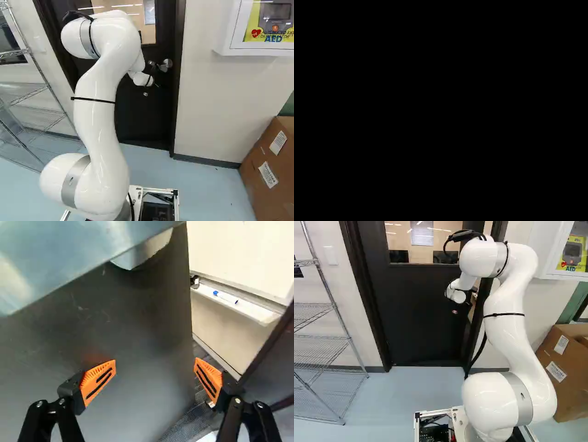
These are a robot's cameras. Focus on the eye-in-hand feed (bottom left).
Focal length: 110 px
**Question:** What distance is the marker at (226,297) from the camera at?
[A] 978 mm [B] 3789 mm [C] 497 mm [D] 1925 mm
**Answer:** C

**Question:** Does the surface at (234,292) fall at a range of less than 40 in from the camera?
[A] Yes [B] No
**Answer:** A

